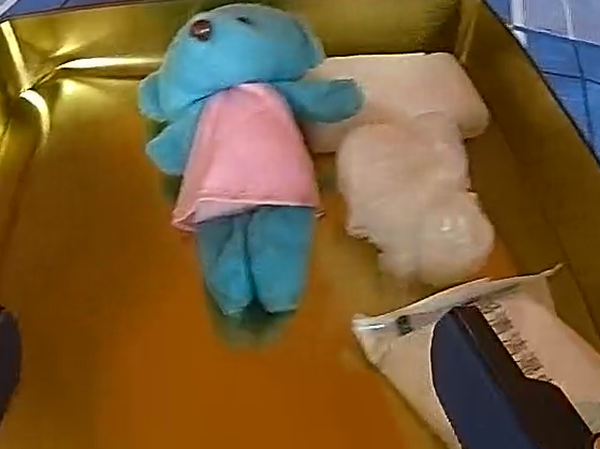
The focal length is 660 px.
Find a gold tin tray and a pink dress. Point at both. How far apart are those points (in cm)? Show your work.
Gold tin tray: pixel (155, 442), depth ~ 22.1 cm
Pink dress: pixel (250, 155), depth ~ 27.4 cm
Gap across the image ~ 10.9 cm
Depth gap = 27.4 - 22.1 = 5.3 cm
Total distance = sqrt(gap across the image**2 + depth gap**2) = sqrt(10.9**2 + 5.3**2) = 12.1 cm
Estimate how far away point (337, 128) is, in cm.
30.4
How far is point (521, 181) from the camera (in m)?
0.310
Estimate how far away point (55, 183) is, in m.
0.317
